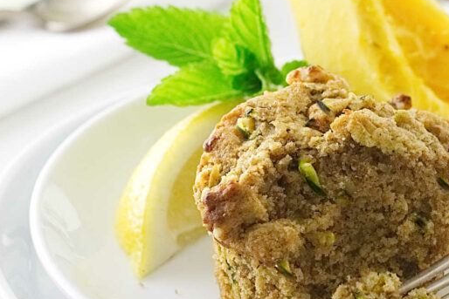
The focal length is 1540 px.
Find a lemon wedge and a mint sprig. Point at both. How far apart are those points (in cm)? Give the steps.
Lemon wedge: at (165, 193), depth ~ 39.5 cm
Mint sprig: at (207, 50), depth ~ 43.2 cm
Gap across the image ~ 4.0 cm
Depth gap = 43.2 - 39.5 = 3.7 cm
Total distance = sqrt(gap across the image**2 + depth gap**2) = sqrt(4.0**2 + 3.7**2) = 5.4 cm
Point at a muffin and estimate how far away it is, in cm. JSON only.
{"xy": [323, 198], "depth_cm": 35.9}
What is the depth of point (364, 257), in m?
0.364
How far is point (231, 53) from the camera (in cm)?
41.4
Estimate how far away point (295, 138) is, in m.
0.363
